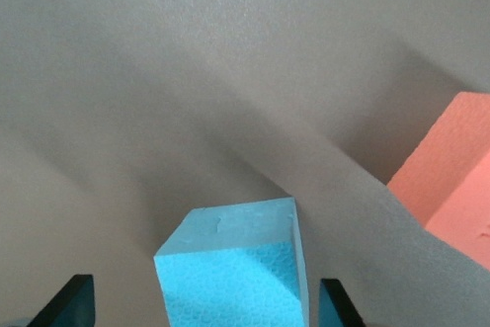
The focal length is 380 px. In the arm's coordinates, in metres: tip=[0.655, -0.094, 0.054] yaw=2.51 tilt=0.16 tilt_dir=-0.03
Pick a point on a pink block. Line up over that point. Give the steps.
Pink block: at (470, 183)
Where the gripper would land: (207, 298)
Offset right in the image ≈ 0.100 m
Offset up in the image ≈ 0.053 m
Image right, in the arm's axes = (cos(yaw), sin(yaw)) = (cos(2.51), sin(2.51)) = (-0.807, 0.590)
Image up, in the arm's axes = (-sin(yaw), cos(yaw)) = (-0.590, -0.807)
Move = offset right * image right + offset up * image up = 0.100 * (-0.807, 0.590) + 0.053 * (-0.590, -0.807) = (-0.112, 0.016) m
Goal = tip + move = (0.655, -0.094) + (-0.112, 0.016) = (0.543, -0.078) m
Distance to move = sqrt((-0.112)^2 + 0.016^2) = 0.113 m
Lined up before the move (within 0.02 m)? 0.113 >= 0.02, so no
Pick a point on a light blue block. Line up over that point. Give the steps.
Light blue block: at (231, 265)
Where the gripper would land: (207, 298)
Offset right in the image ≈ 0.012 m
Offset up in the image ≈ 0.017 m
Image right, in the arm's axes = (cos(yaw), sin(yaw)) = (cos(2.51), sin(2.51)) = (-0.807, 0.590)
Image up, in the arm's axes = (-sin(yaw), cos(yaw)) = (-0.590, -0.807)
Move = offset right * image right + offset up * image up = 0.012 * (-0.807, 0.590) + 0.017 * (-0.590, -0.807) = (-0.020, -0.007) m
Goal = tip + move = (0.655, -0.094) + (-0.020, -0.007) = (0.635, -0.101) m
Distance to move = sqrt((-0.020)^2 + (-0.007)^2) = 0.021 m
Lined up before the move (within 0.02 m)? 0.021 >= 0.02, so no
